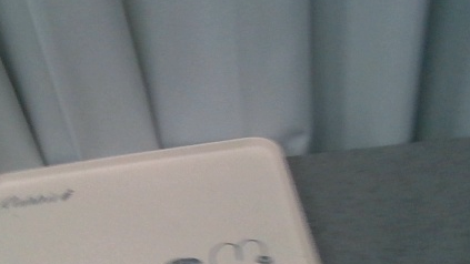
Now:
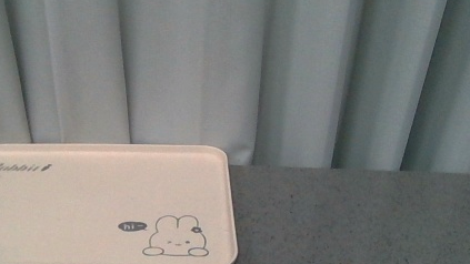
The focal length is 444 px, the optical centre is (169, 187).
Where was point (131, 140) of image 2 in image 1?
[161, 144]
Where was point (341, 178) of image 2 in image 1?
[430, 155]
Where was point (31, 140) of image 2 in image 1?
[44, 162]
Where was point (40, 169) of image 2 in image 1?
[60, 197]
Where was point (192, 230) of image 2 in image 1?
[260, 261]
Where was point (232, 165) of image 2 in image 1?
[288, 158]
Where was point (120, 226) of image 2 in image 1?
out of view
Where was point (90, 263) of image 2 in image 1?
out of view
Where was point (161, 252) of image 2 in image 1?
out of view
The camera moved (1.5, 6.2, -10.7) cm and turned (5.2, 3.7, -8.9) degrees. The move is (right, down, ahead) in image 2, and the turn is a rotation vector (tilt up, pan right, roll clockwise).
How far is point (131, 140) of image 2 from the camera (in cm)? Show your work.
Match in image 1: (161, 144)
Lens distortion: small
Corrected for the turn = (161, 144) rotated by (-5.2, -3.7, 8.9) degrees = (136, 181)
Shift in y = 181 - 140 = 41 px
Pixels from centre = 181 - 187 = -6 px
Depth = (focal length * move down - pixels from centre * move ahead) / shift = (444 * 6.2 - (-6) * (-10.7)) / 41 = (2752.8 - 64.2) / 41 = 2688.6 / 41 = 65.6 cm
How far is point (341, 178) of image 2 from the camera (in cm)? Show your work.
Match in image 1: (430, 155)
Lens distortion: small
Corrected for the turn = (430, 155) rotated by (-5.2, -3.7, 8.9) degrees = (392, 233)
Shift in y = 233 - 178 = 55 px
Pixels from centre = 233 - 187 = 46 px
Depth = (focal length * move down - pixels from centre * move ahead) / shift = (444 * 6.2 - 46 * (-10.7)) / 55 = (2752.8 - (-492.2)) / 55 = 3245 / 55 = 59.0 cm
